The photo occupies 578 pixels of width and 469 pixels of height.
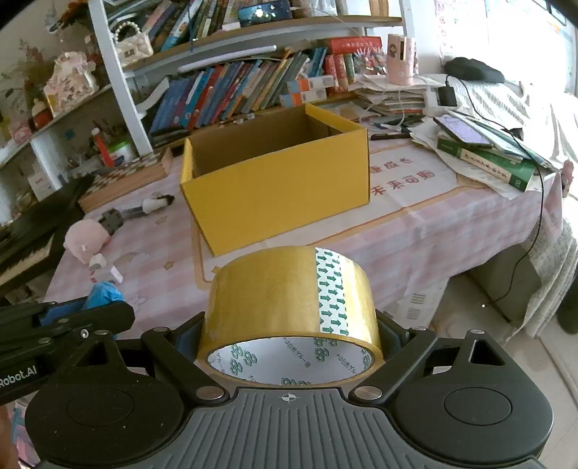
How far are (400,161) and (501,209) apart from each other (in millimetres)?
214

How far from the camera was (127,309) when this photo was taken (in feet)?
0.448

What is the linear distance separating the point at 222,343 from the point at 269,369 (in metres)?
0.044

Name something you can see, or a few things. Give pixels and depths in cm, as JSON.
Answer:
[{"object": "tape roll", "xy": [289, 307], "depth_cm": 8.9}]

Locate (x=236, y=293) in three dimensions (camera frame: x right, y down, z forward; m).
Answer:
(-0.020, 0.016, 0.098)

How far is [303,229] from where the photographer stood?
364 millimetres

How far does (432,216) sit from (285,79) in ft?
2.237

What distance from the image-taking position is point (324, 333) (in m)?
0.083

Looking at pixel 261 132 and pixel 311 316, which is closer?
pixel 311 316

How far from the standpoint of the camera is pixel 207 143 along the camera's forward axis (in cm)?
44.1

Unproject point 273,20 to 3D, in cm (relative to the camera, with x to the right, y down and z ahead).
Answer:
(-4.9, -66.1, 56.9)

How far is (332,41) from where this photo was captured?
71.1 cm

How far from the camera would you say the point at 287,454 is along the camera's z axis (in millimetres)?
37

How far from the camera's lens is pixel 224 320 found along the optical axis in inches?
3.66

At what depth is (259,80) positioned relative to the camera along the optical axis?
731 mm

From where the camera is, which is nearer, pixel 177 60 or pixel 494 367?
pixel 494 367

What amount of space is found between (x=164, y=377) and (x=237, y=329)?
0.031m
